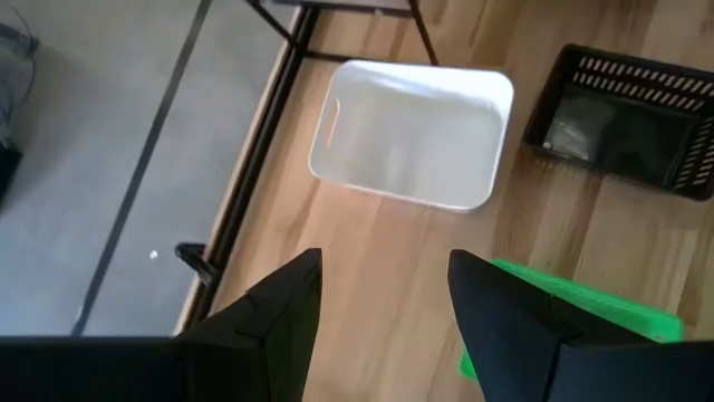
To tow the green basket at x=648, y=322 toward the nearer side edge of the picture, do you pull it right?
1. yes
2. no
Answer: 1
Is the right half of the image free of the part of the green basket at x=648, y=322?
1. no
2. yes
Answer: 1
